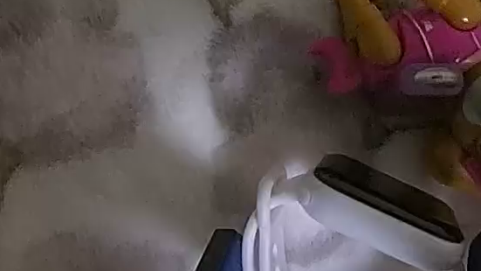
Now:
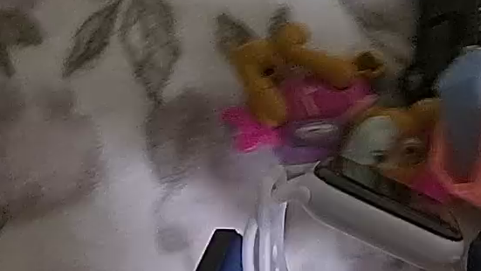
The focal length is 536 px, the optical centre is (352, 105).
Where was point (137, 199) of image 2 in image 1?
[190, 145]
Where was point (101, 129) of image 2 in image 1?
[150, 53]
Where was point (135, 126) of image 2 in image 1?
[195, 52]
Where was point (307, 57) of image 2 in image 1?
out of view
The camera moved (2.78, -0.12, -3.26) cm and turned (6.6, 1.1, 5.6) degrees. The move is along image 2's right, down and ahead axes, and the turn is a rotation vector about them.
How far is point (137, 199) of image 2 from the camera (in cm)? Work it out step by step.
In image 1: (190, 145)
Lens distortion: too large to triangulate
Depth by eye: about 16.1 cm
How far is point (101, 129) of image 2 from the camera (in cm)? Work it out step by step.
In image 1: (150, 53)
Lens distortion: too large to triangulate
Depth by eye: about 16.2 cm
